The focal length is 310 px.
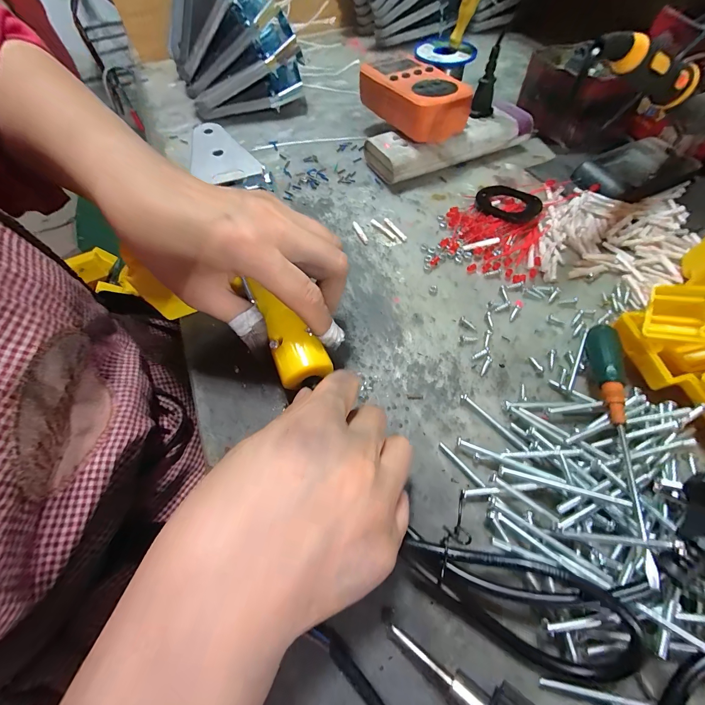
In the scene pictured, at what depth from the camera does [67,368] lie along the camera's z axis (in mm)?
201

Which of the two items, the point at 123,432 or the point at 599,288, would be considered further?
the point at 599,288

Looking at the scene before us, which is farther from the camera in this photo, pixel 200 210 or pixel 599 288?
pixel 599 288

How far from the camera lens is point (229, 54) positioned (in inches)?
13.91

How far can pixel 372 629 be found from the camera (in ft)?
0.48

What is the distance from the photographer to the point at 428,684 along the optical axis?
5.41 inches

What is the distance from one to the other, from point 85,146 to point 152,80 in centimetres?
43.8

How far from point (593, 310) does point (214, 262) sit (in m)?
0.26

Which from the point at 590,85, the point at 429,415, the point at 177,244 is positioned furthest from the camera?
the point at 590,85

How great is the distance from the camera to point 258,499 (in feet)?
0.35

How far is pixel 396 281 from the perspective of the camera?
0.26m

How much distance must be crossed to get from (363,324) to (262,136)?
0.29 m

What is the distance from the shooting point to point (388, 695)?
0.14m

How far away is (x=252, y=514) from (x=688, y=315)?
0.845 feet

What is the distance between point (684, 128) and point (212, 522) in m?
0.50

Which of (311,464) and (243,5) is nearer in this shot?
(311,464)

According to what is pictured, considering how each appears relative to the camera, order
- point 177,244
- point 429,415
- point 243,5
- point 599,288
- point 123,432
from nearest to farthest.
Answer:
point 177,244 → point 429,415 → point 123,432 → point 599,288 → point 243,5

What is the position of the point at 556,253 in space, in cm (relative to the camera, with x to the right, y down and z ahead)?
(17.3, -8.4, 26.3)

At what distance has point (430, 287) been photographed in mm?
250

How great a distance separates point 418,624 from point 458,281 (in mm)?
223

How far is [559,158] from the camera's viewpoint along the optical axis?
1.083 ft

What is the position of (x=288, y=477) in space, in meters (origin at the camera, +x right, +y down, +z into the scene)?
(-0.023, 0.045, 0.110)

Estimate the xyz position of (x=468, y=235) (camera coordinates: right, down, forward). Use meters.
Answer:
(0.102, -0.103, 0.271)
